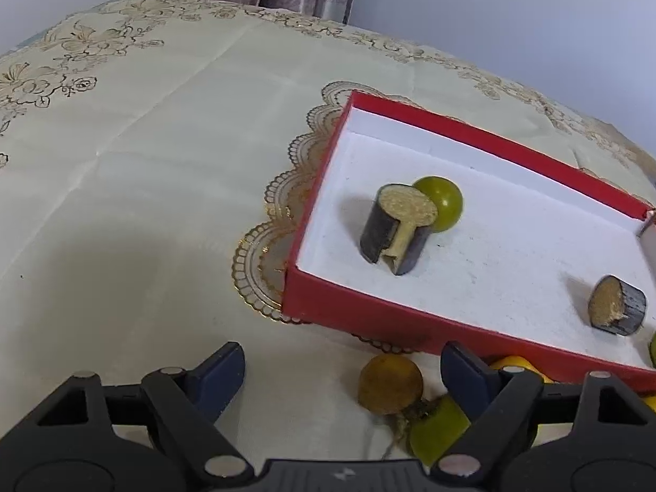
Operator: If the camera's view of one object were obstructed by the other after lining them up, which would be getting obstructed, the brownish-yellow round fruit at x=389, y=381 or the green round fruit at x=440, y=189?
Robot: The green round fruit
Operator: Suppose someone insists the brownish-yellow round fruit at x=389, y=381 is not closer to the camera than the green round fruit at x=440, y=189. Are they wrong or right?
Robot: Wrong
